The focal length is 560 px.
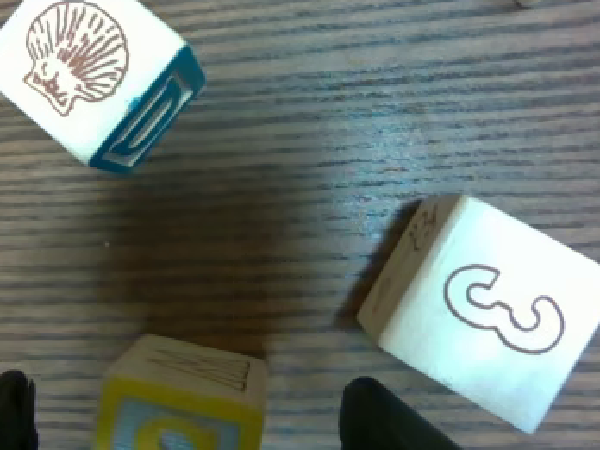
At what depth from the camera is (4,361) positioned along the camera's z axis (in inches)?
5.11

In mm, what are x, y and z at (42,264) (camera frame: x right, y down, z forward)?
(-63, 10, 130)

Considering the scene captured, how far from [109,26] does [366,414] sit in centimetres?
8.0

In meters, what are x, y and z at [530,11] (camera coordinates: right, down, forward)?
(0.051, -0.048, 0.134)

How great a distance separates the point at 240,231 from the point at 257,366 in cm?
3.1

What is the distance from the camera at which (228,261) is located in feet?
0.432

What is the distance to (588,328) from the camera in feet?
0.337

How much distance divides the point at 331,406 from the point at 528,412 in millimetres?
45

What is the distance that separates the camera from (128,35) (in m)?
0.099

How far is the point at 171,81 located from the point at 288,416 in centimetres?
8.0

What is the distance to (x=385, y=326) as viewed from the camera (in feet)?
0.343

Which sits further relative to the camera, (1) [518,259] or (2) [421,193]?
(2) [421,193]

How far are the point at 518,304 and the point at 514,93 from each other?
54 millimetres

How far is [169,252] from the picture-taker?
13.1 centimetres

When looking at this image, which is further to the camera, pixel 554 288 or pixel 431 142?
pixel 431 142

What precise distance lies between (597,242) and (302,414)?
0.076m

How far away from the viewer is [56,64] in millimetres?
98

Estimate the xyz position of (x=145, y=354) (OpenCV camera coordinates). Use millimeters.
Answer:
(-32, 27, 115)

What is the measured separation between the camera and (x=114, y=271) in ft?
0.428

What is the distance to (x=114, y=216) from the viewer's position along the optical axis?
0.427ft

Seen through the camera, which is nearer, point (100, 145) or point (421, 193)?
point (100, 145)
